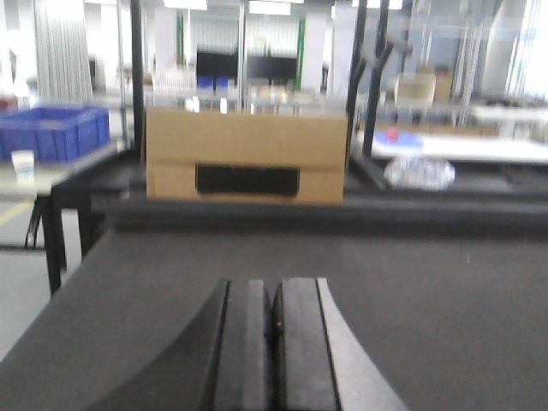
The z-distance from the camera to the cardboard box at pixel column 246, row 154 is 95 centimetres.
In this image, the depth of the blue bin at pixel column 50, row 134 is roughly 142 centimetres.
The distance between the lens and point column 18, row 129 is 142 centimetres.
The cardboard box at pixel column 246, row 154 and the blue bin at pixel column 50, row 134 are 82 centimetres apart.
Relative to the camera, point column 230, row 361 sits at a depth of 7 centimetres.
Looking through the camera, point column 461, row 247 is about 96 centimetres away.
